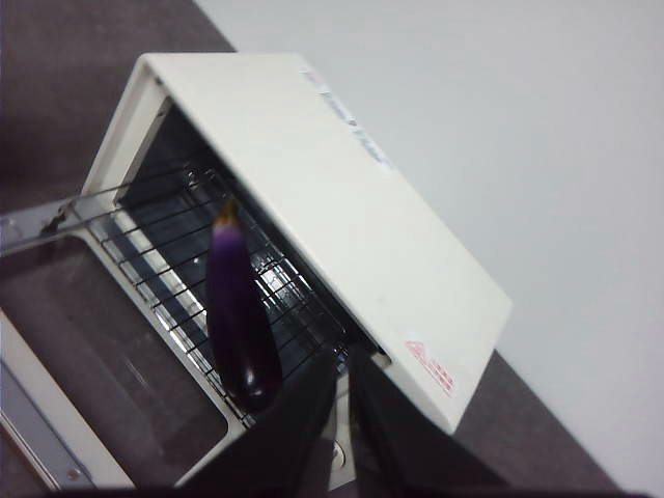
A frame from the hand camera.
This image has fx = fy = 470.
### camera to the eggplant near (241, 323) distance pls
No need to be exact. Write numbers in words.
Fifteen inches

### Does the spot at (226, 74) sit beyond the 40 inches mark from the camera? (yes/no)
No

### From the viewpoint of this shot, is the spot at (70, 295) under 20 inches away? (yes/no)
Yes

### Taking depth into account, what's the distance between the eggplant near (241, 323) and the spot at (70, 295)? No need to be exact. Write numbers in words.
Seven inches

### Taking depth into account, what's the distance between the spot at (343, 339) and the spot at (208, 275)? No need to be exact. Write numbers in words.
Six inches

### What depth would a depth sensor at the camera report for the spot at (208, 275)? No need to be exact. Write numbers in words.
Sixteen inches

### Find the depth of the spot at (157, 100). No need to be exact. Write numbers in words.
Fifteen inches

